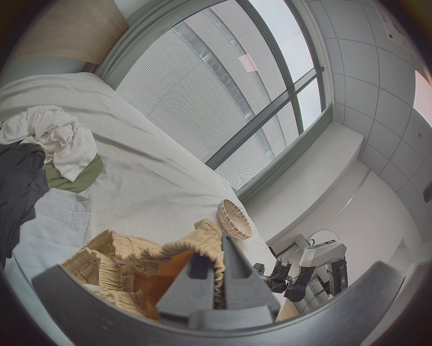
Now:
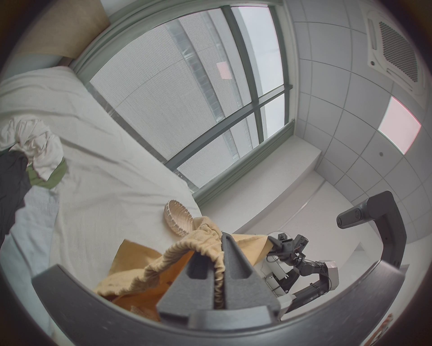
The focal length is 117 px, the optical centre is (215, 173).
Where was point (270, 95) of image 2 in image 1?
[304, 80]
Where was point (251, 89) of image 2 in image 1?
[284, 75]
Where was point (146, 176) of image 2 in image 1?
[193, 175]
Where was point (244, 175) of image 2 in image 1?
[287, 170]
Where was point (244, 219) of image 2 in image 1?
[290, 217]
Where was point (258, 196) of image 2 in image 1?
[304, 191]
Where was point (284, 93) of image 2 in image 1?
[316, 76]
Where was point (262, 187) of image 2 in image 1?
[307, 182]
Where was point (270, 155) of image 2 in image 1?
[312, 146]
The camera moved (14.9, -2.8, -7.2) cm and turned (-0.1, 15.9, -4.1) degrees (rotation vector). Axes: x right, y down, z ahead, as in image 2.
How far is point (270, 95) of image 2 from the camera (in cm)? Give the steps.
Match in image 1: (304, 80)
Lens distortion: too large to triangulate
Depth by eye ≈ 159.7 cm
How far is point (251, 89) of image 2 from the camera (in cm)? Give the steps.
Match in image 1: (284, 75)
Lens distortion: too large to triangulate
Depth by eye ≈ 144.3 cm
